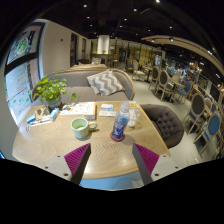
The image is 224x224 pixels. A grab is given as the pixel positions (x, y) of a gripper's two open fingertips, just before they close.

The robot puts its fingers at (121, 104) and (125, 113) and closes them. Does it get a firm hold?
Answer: Yes

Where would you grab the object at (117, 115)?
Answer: [[116, 107], [132, 109]]

